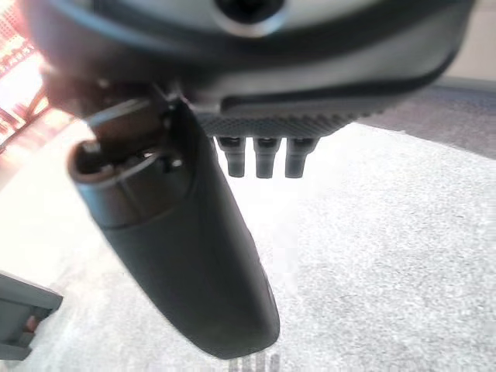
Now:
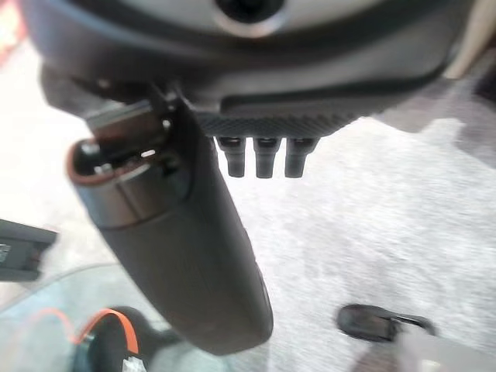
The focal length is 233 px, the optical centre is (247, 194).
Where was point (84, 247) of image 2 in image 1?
[85, 319]
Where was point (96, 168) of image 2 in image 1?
on the gripper
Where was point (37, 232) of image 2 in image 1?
[36, 292]
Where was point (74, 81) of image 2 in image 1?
on the gripper
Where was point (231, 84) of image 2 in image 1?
on the gripper
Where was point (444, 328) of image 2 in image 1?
out of view
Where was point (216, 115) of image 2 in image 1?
on the gripper
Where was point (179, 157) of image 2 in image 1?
on the gripper
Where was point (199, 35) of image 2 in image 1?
on the gripper
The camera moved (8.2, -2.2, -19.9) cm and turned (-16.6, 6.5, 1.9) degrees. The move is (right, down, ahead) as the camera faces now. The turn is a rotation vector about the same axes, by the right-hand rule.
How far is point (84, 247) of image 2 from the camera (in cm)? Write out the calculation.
In image 1: (85, 319)
Lens distortion: small
With the camera's turn undone = (85, 319) rotated by (16.6, -6.5, -1.9) degrees = (67, 254)
Parallax in x = 67 − 84 = -17 px
Pixels from centre = 67 − 247 = -180 px
Depth = (focal length × move right − pixels from centre × move ahead) ÷ parallax = (233 × 8.2 − (-180) × (-19.9)) ÷ (-17) = (1910.6 − 3582) ÷ (-17) = -1671.4 ÷ (-17) = 98.3 cm
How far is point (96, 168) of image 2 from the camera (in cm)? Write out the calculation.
In image 1: it moves with the camera, so can't triangulate
Depth ≈ 6.0 cm
